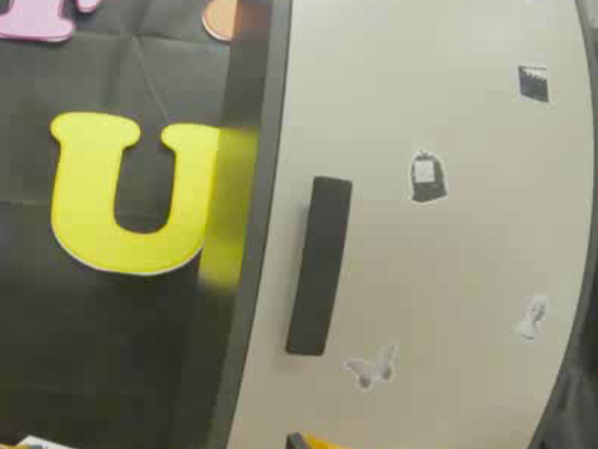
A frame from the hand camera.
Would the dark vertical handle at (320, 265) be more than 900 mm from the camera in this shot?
Nope.
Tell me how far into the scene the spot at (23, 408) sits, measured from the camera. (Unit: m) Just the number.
0.753
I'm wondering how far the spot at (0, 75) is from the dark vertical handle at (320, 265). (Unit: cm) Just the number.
79.8
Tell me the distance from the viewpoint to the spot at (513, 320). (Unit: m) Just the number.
0.469
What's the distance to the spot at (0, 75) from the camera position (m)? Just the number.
0.777
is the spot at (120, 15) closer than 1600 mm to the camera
Yep.
